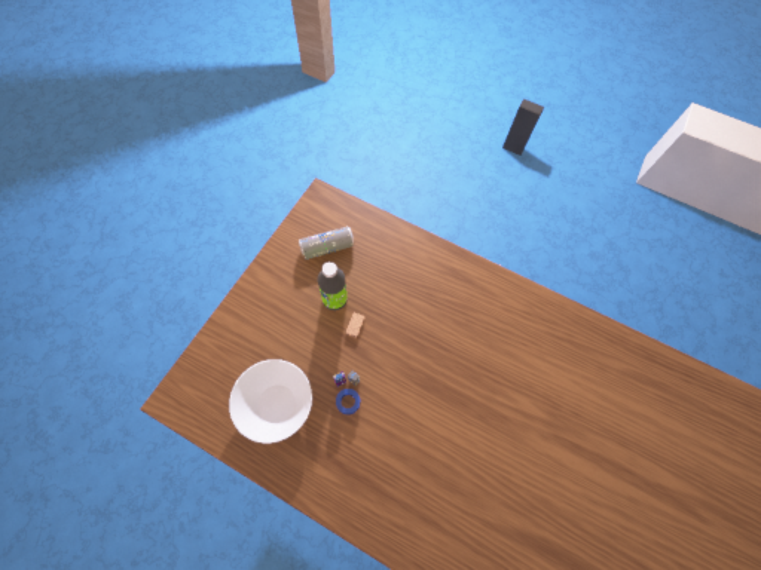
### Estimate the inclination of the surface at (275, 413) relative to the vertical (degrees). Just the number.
89

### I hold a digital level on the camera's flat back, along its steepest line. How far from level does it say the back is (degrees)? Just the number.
24

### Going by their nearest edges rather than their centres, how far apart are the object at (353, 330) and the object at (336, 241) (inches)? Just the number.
7

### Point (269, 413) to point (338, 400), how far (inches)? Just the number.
6

